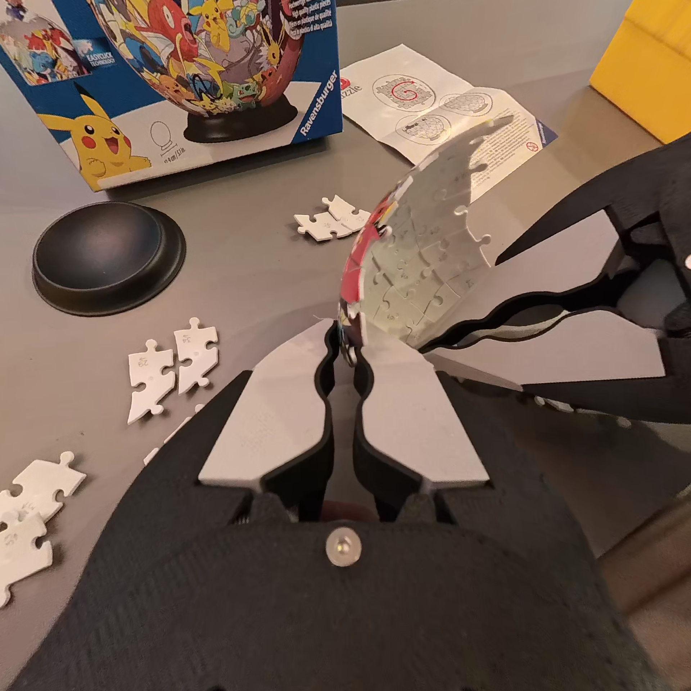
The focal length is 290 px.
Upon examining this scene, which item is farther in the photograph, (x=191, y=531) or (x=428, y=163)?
(x=428, y=163)

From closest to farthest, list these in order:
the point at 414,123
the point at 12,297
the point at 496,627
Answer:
1. the point at 496,627
2. the point at 12,297
3. the point at 414,123

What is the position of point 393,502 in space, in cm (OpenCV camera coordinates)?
(1.2, 3.9, 7.2)

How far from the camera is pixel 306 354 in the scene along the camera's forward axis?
102 mm

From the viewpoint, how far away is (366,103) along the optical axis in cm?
28.1

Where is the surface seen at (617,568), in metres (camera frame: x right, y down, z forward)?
(0.140, 0.115, 0.149)

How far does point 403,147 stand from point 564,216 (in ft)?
0.62

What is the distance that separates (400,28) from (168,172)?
35.0 centimetres

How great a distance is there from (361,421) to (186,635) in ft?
0.16

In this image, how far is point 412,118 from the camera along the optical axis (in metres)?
0.28

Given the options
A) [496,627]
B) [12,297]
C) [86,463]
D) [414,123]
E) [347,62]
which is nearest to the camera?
[496,627]

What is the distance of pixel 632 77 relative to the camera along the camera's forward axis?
0.947 ft

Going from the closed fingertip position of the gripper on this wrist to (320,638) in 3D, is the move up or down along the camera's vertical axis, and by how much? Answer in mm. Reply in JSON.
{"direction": "down", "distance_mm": 51}

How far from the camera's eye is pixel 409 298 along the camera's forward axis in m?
0.17

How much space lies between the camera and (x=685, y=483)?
0.16m

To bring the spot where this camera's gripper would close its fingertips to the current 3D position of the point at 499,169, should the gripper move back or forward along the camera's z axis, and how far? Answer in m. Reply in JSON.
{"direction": "forward", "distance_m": 0.113}

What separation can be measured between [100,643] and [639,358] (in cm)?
14.4

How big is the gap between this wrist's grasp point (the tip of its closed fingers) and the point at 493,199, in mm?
193

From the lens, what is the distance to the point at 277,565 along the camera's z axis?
4.7 centimetres

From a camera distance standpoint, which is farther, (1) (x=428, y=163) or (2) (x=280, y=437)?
(1) (x=428, y=163)

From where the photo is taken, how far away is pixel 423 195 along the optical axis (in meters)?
0.14

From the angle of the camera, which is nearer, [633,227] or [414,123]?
[633,227]

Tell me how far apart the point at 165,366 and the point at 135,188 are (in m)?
0.15

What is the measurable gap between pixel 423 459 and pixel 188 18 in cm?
25.7

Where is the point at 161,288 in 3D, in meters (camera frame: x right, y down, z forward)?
(-0.117, -0.036, 0.184)

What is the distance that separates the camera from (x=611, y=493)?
0.508 ft

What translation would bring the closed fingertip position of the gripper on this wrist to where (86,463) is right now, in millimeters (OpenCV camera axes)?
(-129, 69, 1)
